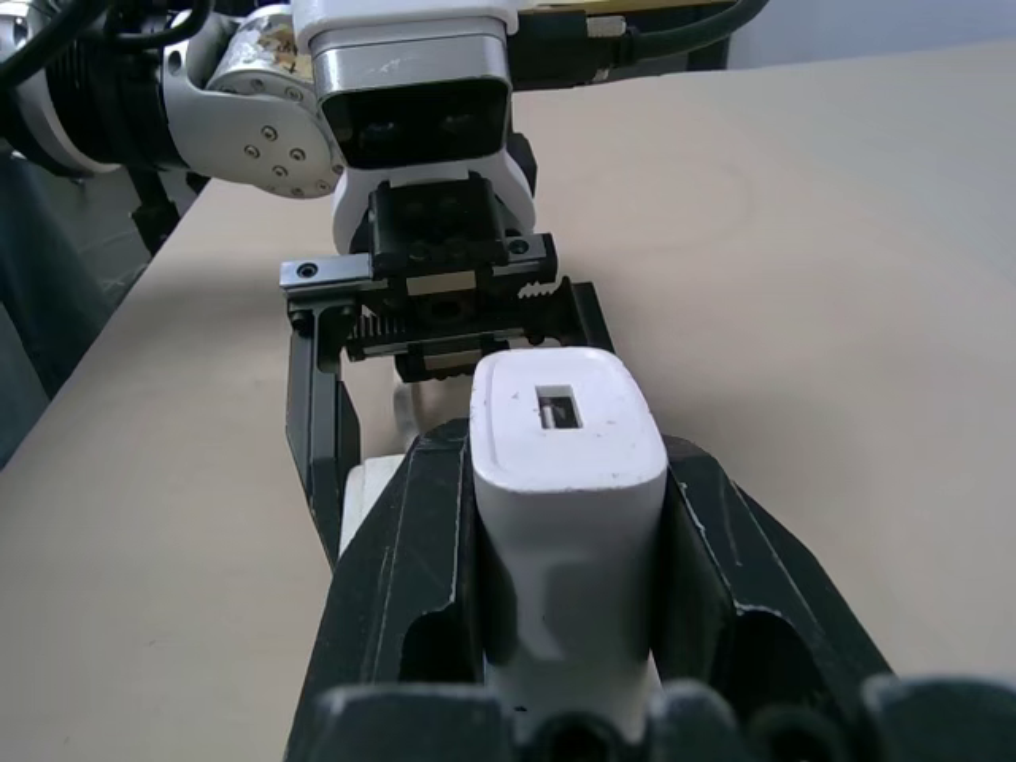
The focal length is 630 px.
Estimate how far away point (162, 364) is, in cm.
25.9
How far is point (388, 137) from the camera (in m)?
0.15
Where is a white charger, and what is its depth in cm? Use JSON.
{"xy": [564, 508], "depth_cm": 6.6}
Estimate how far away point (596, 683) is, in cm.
7.6
